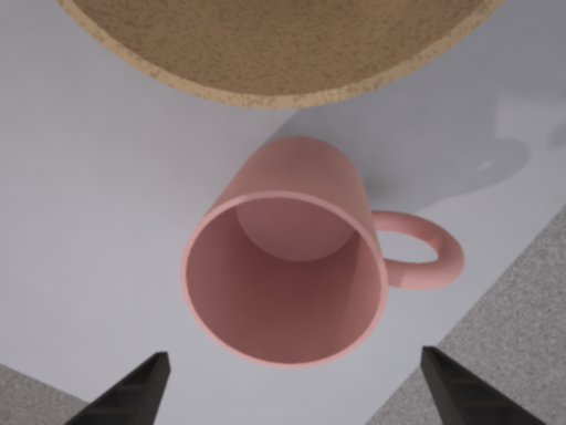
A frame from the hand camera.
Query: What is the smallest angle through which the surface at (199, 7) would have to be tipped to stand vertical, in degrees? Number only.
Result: 27
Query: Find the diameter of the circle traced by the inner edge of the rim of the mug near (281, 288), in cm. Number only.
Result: 6.8
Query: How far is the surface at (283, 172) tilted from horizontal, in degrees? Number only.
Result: 90
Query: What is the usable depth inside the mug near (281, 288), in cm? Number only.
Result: 7.7
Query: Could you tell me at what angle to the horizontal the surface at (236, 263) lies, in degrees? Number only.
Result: 90
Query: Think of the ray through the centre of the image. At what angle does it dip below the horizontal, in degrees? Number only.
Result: 66
